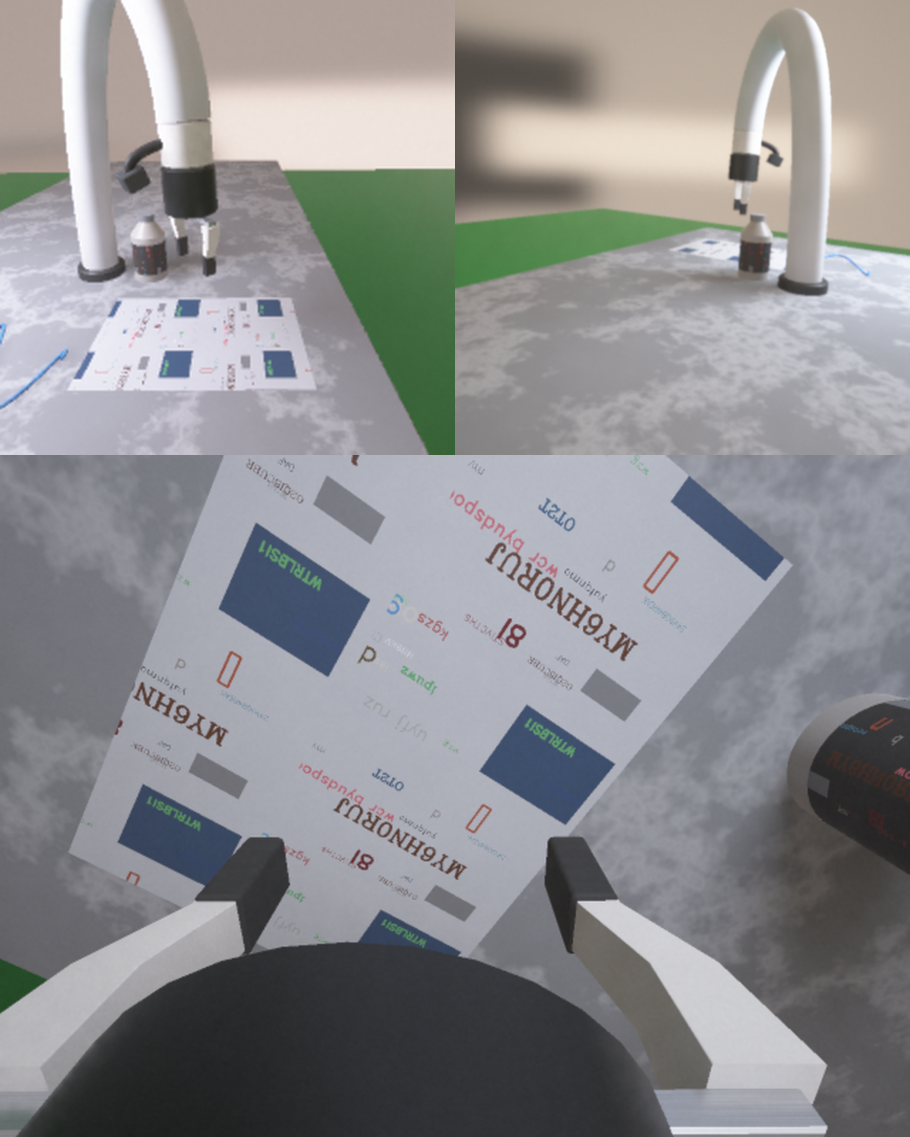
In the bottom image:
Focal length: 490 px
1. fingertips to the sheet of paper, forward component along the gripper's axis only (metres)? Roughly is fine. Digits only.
0.10
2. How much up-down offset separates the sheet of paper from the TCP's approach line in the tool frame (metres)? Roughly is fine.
up: 0.04
